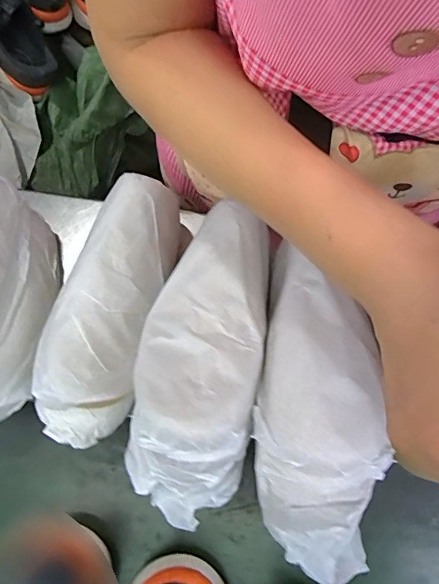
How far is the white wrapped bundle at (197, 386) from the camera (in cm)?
34.7
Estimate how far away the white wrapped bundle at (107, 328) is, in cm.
39.4
